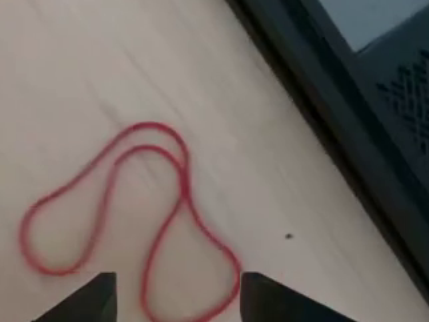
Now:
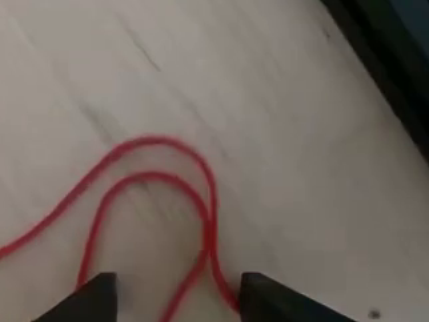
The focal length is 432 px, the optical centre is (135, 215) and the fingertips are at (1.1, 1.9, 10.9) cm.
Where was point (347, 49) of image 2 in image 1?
[256, 54]
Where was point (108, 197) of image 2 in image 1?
[117, 162]
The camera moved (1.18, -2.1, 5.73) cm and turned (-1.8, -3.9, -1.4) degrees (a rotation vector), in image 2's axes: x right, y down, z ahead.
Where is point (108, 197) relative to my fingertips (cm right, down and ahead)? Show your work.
Match in image 1: (117, 162)
Lens distortion: small
With the camera's turn undone = (117, 162) rotated by (1.8, 3.9, 1.4) degrees = (148, 148)
Disparity in y = 148 - 197 = -49 px
Pixels from centre = 148 - 215 = -67 px
Depth = (focal length * move down - pixels from centre * move ahead) / disparity = (432 * (-2.1) - (-67) * 5.73) / (-49) = (-907.2 - (-383.91)) / (-49) = -523.29 / (-49) = 10.7 cm
Right of the camera = (x - centre x) * depth / focal length = (108 - 135) * 10.7 / 432 = -0.7 cm
Down from the camera = (y - centre y) * depth / focal length = (197 - 215) * 10.7 / 432 = -0.4 cm
Offset = (right, down, depth) - fingertips = (-0.7, -0.4, 10.7) - (1.1, 1.9, 10.9) = (-1.8, -2.3, -0.2) cm
Between the fingers? no
